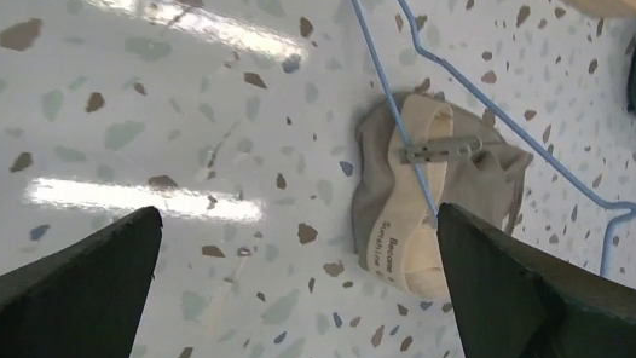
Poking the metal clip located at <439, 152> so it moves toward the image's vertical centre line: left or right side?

Right.

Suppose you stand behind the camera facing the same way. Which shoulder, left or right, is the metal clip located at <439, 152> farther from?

Left.

